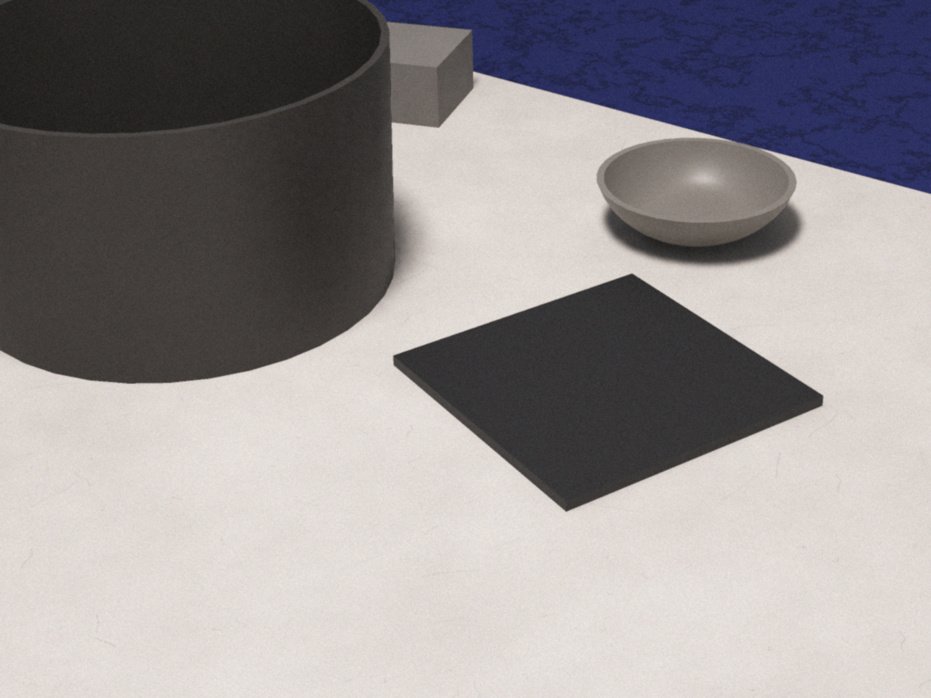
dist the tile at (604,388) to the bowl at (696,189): 15.9 cm
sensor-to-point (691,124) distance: 288.7 cm
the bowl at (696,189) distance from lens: 70.3 cm
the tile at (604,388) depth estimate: 57.4 cm
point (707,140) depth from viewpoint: 70.5 cm
